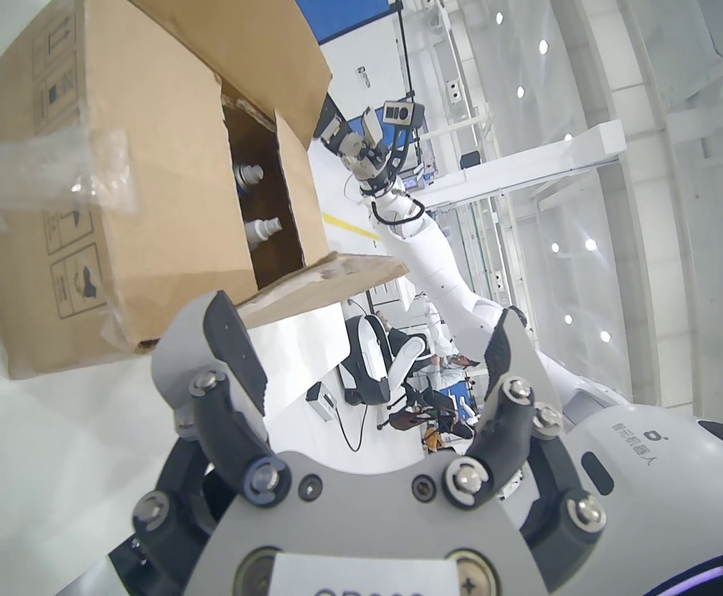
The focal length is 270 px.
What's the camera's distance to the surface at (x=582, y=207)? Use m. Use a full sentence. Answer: The z-distance from the camera to the surface at (x=582, y=207) is 4.448 m.
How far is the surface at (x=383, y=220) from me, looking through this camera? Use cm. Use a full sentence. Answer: Seen from the camera, the surface at (x=383, y=220) lies at a depth of 51.6 cm.
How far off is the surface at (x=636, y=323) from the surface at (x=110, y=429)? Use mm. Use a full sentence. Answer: The vector from the surface at (x=110, y=429) to the surface at (x=636, y=323) has a length of 5961 mm.
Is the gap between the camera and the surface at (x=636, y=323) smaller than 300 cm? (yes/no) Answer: No
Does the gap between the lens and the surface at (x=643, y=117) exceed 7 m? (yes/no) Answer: No
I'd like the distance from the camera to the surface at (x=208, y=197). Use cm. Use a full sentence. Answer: The surface at (x=208, y=197) has a depth from the camera of 20.9 cm.
